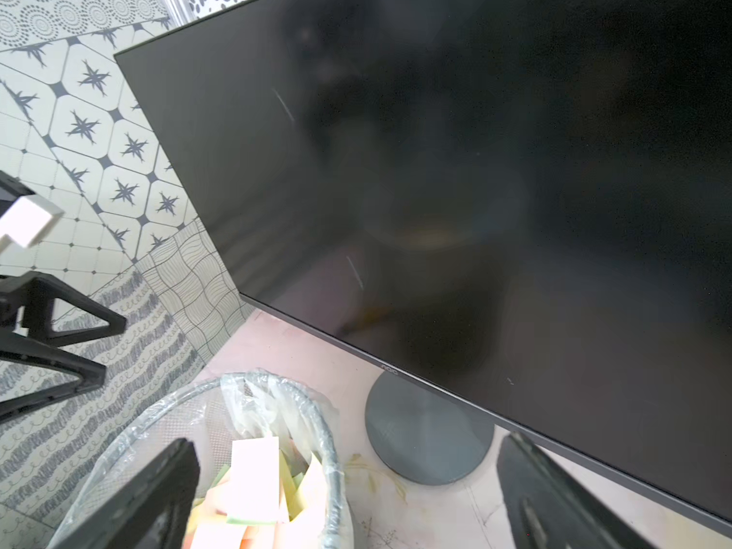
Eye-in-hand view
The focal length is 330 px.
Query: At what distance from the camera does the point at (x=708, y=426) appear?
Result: approx. 22.0 centimetres
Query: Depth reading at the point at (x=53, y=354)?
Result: approx. 20.9 centimetres
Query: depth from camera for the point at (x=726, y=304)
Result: approx. 17.4 centimetres
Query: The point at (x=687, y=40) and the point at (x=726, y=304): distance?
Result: approx. 12.1 centimetres
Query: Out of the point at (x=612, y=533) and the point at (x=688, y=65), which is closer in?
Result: the point at (x=612, y=533)
